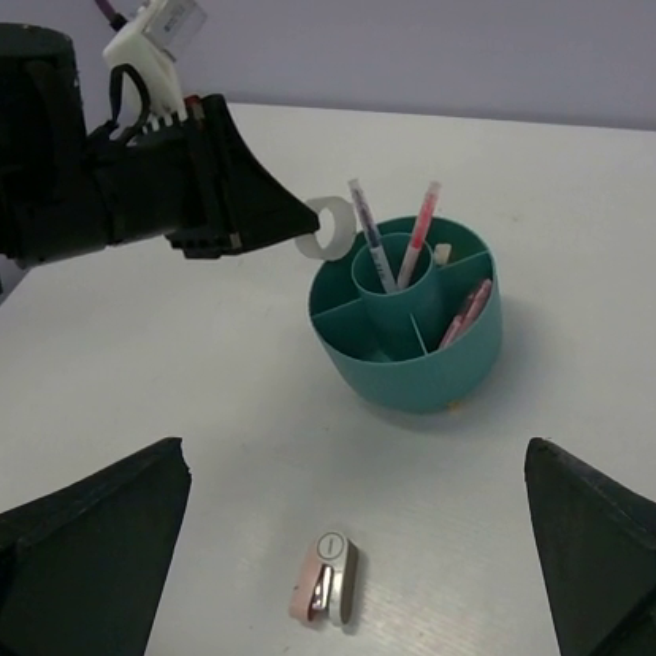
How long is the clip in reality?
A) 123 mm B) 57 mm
B
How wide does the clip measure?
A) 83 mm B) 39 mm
B
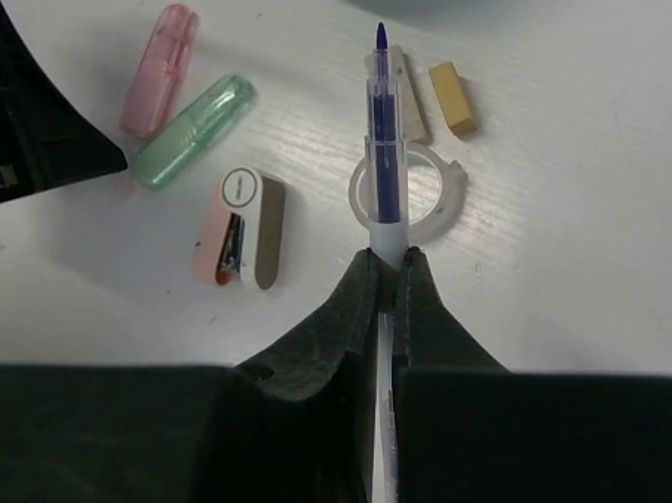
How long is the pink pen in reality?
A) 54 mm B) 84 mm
B
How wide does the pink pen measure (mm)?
28 mm
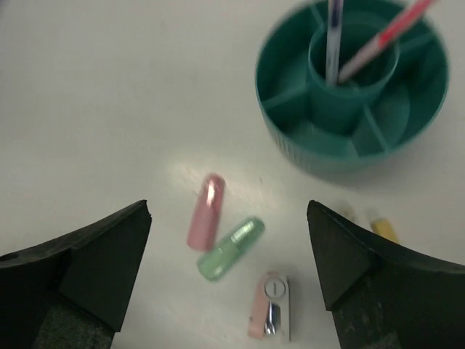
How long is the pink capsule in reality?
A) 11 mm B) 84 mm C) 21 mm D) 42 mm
B
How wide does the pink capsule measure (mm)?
28 mm
